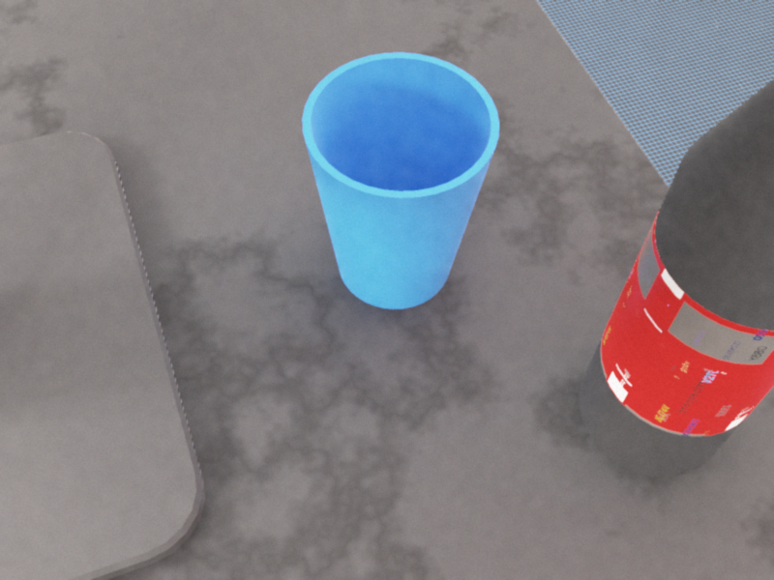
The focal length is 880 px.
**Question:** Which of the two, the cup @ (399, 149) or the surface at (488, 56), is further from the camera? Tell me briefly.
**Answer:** The surface at (488, 56) is deeper.

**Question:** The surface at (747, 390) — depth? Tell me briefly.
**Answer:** Its depth is about 11.3 inches.

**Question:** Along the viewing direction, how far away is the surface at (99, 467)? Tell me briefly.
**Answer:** The camera is 13.3 inches from the surface at (99, 467).

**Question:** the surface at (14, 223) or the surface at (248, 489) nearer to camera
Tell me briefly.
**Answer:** The surface at (248, 489), I think.

